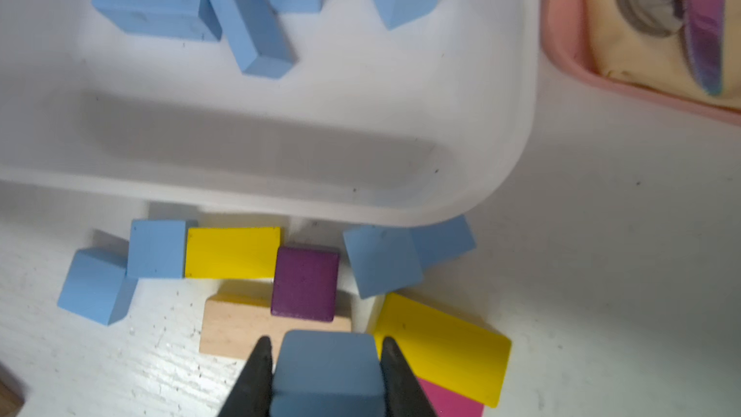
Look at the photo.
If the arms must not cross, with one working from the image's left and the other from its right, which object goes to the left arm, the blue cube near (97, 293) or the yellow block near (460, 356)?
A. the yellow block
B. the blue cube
B
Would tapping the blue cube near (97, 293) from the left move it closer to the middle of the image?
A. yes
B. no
A
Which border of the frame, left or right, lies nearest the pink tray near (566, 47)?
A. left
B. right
B
